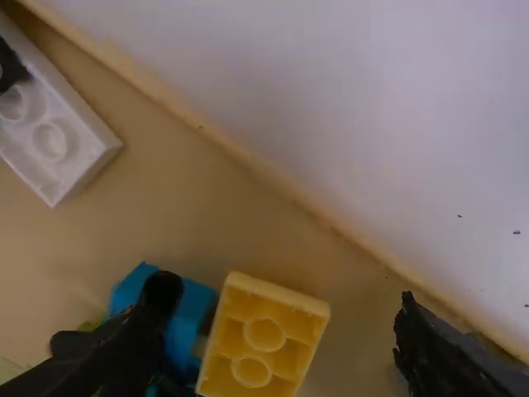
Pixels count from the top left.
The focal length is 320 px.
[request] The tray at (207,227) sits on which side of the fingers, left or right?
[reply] Left
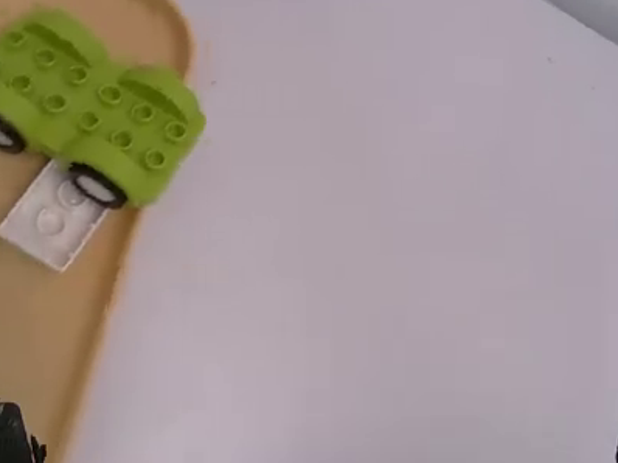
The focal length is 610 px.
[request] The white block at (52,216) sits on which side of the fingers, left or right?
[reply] Left
